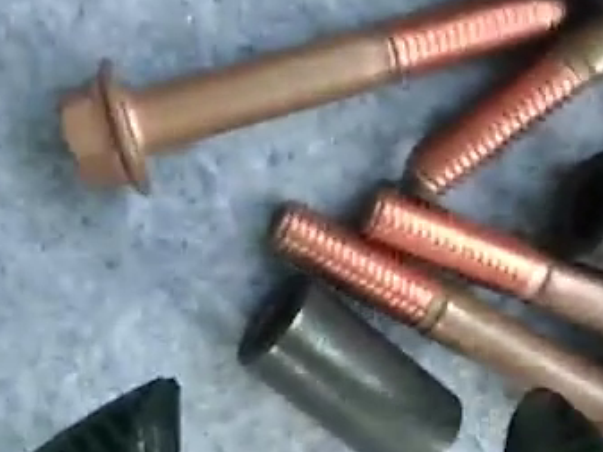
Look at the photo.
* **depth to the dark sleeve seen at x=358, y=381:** 13 cm
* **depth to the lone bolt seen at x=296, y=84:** 12 cm
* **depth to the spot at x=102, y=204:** 13 cm
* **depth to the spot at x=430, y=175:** 13 cm
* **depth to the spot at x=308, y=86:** 12 cm
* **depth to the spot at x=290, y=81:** 12 cm
